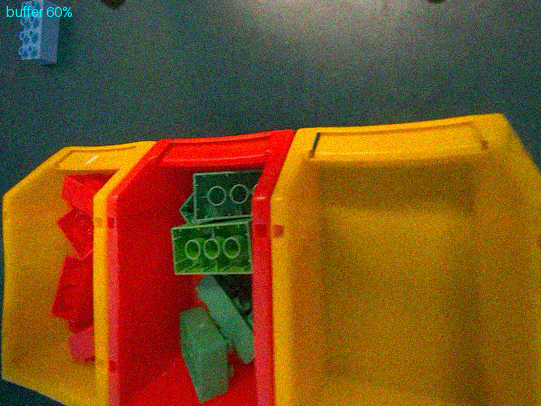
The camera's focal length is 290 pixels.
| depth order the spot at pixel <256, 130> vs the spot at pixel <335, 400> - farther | the spot at pixel <256, 130> |
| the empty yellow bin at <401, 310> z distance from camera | 20.9cm |
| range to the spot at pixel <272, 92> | 23.7cm |
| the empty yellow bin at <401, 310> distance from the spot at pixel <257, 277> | 11.4cm |
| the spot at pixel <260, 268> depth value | 16.0cm |
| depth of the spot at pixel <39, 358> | 25.8cm |
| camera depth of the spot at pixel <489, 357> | 17.8cm |
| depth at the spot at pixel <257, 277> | 16.0cm |
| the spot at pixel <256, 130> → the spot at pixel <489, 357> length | 21.1cm |
